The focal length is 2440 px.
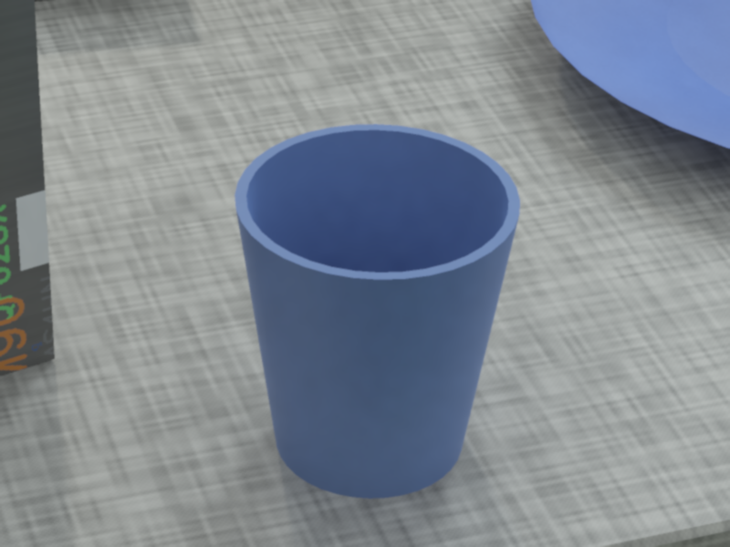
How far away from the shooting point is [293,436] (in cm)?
64.7

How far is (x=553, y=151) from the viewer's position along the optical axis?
797 mm

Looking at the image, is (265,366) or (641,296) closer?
(265,366)

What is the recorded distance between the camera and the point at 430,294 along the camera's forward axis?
603mm

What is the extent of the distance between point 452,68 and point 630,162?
8.1cm

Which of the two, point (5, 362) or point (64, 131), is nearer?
point (5, 362)

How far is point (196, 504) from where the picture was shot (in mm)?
646

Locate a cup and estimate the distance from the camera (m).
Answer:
(369, 335), 0.609 m

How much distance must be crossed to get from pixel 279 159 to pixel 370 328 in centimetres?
6.2

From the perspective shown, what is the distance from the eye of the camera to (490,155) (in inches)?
31.26

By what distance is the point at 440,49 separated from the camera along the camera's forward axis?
85.1 cm

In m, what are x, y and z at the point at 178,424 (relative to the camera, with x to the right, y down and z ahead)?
(-0.052, 0.042, 0.674)

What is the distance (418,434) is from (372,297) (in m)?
0.053

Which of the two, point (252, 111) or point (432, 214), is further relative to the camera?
point (252, 111)

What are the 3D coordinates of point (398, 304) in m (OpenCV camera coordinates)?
(0.008, 0.008, 0.602)

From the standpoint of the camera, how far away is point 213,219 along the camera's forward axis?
2.489 ft

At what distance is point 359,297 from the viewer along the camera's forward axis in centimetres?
60.1

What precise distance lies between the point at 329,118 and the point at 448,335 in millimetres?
208
